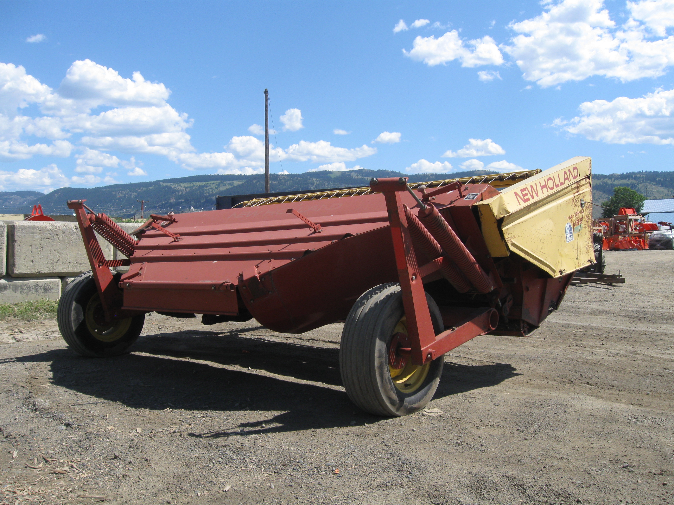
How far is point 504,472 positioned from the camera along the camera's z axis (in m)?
2.59

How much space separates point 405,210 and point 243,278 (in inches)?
53.1

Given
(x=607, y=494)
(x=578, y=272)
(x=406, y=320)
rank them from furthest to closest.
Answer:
(x=578, y=272)
(x=406, y=320)
(x=607, y=494)

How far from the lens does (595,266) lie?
1353cm

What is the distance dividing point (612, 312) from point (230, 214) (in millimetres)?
6440

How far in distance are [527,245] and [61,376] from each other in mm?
4069

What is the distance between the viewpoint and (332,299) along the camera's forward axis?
405 cm

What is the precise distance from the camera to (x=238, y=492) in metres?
2.41

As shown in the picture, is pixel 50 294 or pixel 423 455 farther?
pixel 50 294

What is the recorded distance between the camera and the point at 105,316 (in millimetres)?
5285

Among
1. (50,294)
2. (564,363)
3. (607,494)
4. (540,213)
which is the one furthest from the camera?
(50,294)

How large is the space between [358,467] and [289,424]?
80cm

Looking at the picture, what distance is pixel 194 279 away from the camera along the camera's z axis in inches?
164

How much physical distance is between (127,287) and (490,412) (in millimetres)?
3096

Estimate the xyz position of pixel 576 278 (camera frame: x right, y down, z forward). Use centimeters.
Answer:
(555, 60, 1209)

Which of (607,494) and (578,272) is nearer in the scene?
(607,494)

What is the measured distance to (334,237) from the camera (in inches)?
155

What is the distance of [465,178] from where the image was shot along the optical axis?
5.34 meters

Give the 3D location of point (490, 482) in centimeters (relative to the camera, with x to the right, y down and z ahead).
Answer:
(73, 110, 249)

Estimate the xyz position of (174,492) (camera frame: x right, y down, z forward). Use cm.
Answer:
(-76, 112, 242)

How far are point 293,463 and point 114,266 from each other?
134 inches

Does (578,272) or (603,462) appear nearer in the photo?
(603,462)

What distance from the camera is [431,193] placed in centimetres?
373
